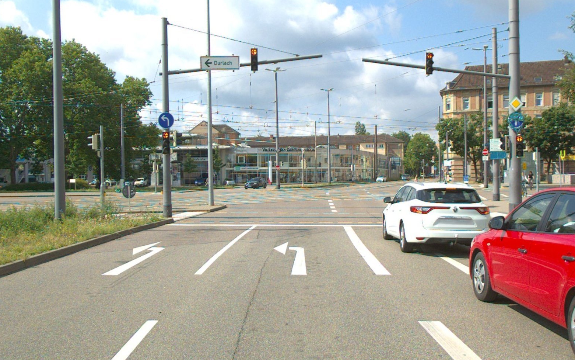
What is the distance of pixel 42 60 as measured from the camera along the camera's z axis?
71.9 m

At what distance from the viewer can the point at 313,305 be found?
23.3 feet

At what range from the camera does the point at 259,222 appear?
67.7 ft

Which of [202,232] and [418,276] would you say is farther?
[202,232]

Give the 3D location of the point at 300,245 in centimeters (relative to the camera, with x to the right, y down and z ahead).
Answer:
(29, 142, 1356)

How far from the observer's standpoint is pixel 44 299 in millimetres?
7358

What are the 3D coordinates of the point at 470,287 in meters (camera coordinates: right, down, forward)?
(2.58, 1.45, 8.41)

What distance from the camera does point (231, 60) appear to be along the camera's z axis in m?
22.8

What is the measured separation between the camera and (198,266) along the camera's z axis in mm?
10170

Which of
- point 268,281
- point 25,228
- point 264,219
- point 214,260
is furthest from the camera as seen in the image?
point 264,219

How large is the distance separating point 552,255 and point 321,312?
8.31 ft

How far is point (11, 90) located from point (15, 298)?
78570mm

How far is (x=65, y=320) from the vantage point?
6.33 meters

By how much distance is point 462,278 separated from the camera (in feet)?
30.1

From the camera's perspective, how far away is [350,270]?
9.97 metres

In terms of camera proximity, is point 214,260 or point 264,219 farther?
point 264,219

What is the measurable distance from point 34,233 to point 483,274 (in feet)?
37.0

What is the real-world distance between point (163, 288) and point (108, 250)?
180 inches

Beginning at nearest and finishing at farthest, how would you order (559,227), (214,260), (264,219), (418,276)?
(559,227) → (418,276) → (214,260) → (264,219)

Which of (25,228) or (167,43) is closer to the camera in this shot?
(25,228)

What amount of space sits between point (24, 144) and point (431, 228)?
72785 mm

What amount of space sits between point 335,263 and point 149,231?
774cm

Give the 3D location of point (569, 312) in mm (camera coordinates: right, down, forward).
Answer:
(2558, 1142, 5405)
